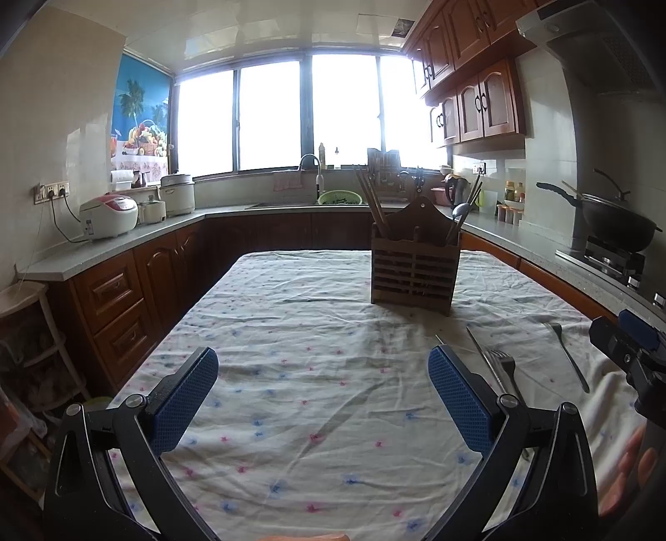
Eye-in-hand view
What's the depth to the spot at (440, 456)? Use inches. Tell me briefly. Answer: From where the picture was taken, the spot at (440, 456) is about 6.2in away.
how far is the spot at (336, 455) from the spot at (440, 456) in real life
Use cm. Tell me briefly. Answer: The distance separating the spot at (440, 456) and the spot at (336, 455) is roughly 9.0cm.
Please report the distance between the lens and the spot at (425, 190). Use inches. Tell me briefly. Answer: From the viewpoint of this photo, the spot at (425, 190) is 72.3in away.
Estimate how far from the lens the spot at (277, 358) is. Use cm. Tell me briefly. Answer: In this image, the depth of the spot at (277, 358) is roughly 30.2cm.
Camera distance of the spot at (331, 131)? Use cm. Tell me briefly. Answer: In camera coordinates, the spot at (331, 131) has a depth of 201.7cm.
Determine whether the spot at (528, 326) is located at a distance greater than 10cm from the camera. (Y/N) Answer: Y
